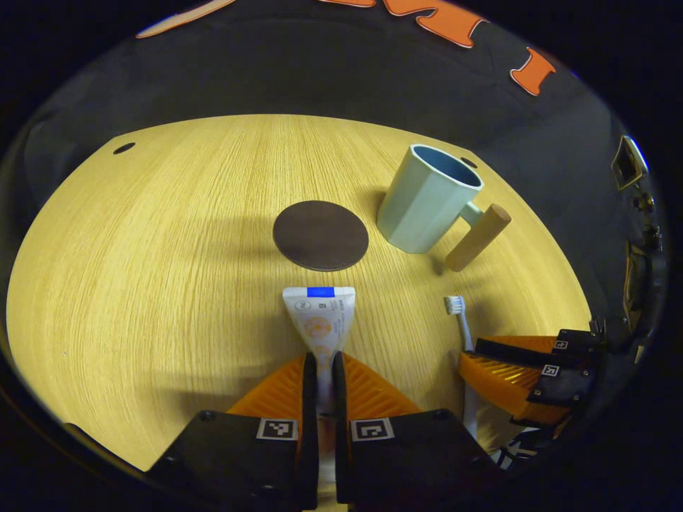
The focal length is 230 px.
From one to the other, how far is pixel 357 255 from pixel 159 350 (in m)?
0.19

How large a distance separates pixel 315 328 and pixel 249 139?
0.35 metres

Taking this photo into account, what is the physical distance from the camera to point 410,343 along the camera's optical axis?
165 millimetres

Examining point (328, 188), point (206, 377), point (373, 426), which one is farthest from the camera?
point (328, 188)

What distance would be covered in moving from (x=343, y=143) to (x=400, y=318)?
1.114 ft

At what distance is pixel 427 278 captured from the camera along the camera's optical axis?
212 millimetres

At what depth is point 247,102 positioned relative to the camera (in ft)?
1.12

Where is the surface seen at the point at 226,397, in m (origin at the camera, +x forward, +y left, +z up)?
(0.107, 0.073, -0.104)

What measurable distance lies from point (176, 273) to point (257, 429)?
15.4cm

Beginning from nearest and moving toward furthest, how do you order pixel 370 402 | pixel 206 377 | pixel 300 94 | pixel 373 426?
1. pixel 373 426
2. pixel 370 402
3. pixel 206 377
4. pixel 300 94

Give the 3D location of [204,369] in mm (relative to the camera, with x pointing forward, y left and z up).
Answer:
(114, 90, -87)

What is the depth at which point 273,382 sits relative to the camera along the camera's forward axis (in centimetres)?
9.8

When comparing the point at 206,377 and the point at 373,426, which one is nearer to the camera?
the point at 373,426

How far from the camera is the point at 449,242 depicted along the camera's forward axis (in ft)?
0.83

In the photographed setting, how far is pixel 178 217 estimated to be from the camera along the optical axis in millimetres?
184

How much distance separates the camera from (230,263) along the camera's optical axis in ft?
0.56

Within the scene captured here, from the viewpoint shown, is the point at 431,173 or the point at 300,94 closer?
the point at 431,173

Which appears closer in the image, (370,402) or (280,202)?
(370,402)

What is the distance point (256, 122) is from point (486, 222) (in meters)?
0.44

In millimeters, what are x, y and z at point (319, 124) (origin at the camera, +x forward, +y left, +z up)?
(403, 41, 315)

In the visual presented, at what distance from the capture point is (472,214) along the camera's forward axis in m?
0.17

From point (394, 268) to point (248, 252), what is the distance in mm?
132

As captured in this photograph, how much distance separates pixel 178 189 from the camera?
0.679 feet
